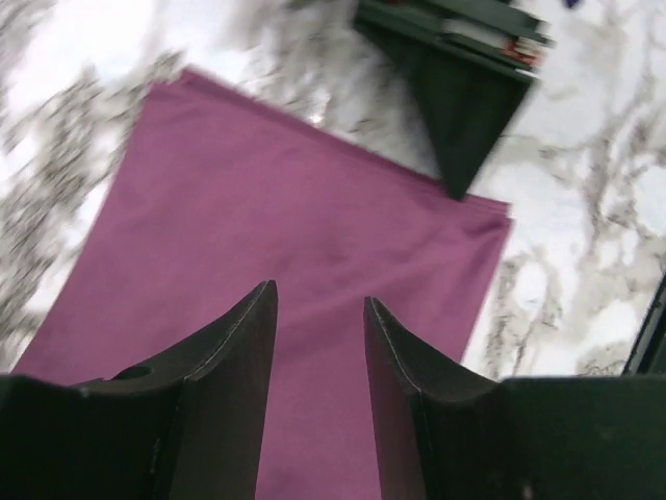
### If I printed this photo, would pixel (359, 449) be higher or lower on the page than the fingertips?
Lower.

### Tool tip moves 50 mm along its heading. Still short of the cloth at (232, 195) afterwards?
Yes.

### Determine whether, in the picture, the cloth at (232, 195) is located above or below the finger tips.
Above.

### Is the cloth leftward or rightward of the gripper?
Left.

